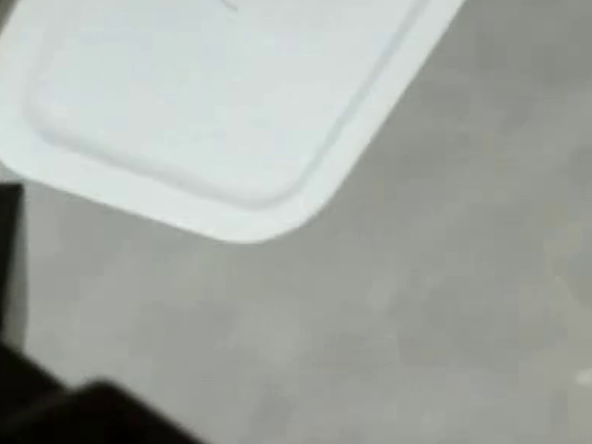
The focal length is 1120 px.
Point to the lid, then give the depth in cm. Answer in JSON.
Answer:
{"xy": [206, 93], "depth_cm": 29.1}

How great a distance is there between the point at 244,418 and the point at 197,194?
0.112 metres

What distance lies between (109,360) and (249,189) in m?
0.076

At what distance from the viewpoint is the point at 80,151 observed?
28.1cm

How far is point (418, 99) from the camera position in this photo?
0.343m

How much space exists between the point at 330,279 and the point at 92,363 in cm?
8.1

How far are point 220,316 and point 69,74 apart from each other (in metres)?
0.115

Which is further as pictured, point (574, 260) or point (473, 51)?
point (574, 260)

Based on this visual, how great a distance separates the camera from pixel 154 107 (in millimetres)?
288

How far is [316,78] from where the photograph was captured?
30.1 centimetres

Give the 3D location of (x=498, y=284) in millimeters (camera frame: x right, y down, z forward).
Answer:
(68, 21, 406)

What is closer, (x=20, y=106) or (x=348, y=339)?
(x=20, y=106)

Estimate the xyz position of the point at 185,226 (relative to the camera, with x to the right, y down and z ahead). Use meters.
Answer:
(-0.031, 0.001, 0.313)

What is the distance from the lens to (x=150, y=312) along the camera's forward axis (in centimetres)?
34.5

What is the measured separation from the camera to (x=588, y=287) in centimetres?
42.6

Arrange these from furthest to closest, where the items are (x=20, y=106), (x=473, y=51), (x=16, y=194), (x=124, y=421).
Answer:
(x=473, y=51) → (x=20, y=106) → (x=16, y=194) → (x=124, y=421)

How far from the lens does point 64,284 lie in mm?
324

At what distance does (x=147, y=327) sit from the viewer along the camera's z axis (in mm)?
348
